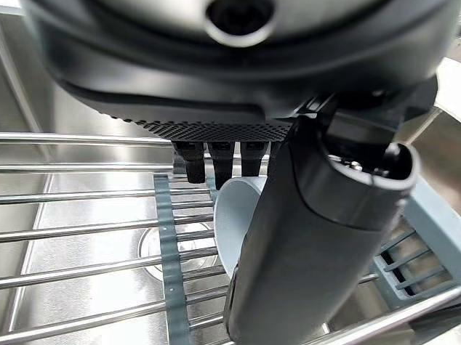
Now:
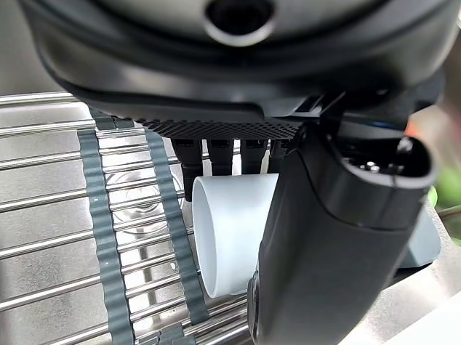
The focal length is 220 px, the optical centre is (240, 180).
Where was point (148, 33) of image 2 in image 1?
on the gripper
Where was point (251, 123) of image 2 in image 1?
on the gripper
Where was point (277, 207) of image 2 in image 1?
on the gripper
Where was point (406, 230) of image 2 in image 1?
on the gripper
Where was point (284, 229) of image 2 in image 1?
on the gripper
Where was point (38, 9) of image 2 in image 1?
on the gripper
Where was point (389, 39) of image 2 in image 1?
on the gripper
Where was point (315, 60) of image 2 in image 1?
on the gripper
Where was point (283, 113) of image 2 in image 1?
on the gripper
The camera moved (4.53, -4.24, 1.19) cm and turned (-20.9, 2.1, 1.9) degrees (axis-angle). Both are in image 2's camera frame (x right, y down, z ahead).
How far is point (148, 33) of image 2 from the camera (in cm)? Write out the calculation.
Same point in image 1: it moves with the camera, so can't triangulate
Depth ≈ 4.5 cm
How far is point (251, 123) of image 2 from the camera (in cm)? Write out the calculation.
Same point in image 1: it moves with the camera, so can't triangulate
Depth ≈ 8.1 cm
